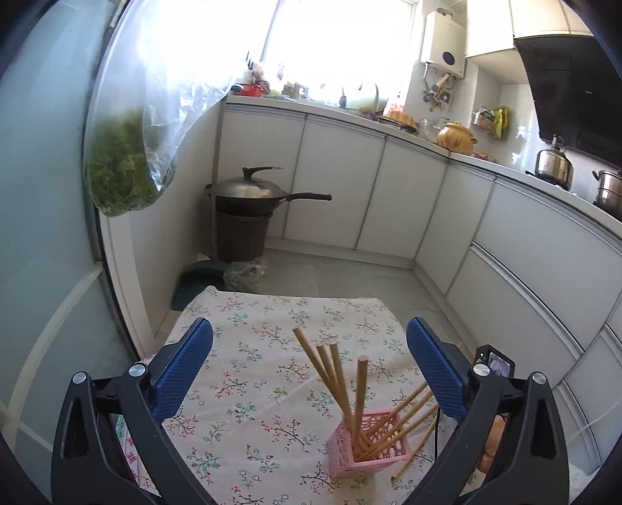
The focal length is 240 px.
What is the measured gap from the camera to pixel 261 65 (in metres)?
1.238

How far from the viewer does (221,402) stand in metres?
0.301

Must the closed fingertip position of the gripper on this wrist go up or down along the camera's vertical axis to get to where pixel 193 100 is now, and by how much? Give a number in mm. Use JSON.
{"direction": "up", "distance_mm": 180}

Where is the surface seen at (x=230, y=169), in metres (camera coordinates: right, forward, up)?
(-0.387, 1.056, 0.405)

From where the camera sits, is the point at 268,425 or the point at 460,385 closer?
the point at 460,385

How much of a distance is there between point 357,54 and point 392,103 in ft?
1.561

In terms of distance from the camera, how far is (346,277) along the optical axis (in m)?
1.243

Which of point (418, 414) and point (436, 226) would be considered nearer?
point (418, 414)

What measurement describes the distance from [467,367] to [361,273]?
1.256m

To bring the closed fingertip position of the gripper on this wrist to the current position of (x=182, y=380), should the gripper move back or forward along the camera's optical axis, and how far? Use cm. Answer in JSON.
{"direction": "back", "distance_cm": 5.5}

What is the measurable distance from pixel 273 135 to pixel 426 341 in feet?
3.647

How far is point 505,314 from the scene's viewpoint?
0.666m

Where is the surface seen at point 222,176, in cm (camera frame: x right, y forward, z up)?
(-42.9, 106.7, 37.4)

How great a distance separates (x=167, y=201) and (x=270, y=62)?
138.9cm

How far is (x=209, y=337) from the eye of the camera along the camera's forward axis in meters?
0.104

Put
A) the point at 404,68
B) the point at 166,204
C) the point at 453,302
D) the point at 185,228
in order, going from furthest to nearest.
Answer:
the point at 404,68 > the point at 453,302 > the point at 185,228 > the point at 166,204

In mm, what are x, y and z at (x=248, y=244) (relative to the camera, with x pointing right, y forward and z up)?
(-259, 974, 40)

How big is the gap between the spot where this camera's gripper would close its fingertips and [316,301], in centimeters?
44.2

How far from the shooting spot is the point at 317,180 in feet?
3.711

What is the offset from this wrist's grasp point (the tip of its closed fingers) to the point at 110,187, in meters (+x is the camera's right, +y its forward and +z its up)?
(-0.165, 0.009, 0.090)

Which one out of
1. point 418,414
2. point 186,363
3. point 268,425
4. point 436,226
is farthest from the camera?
point 436,226

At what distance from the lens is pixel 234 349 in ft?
1.309

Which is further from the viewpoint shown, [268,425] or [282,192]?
[282,192]

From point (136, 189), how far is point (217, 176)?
40.02 inches

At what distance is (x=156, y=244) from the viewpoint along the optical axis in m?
0.613

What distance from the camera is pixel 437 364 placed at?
78 millimetres

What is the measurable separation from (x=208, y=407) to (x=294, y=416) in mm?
134
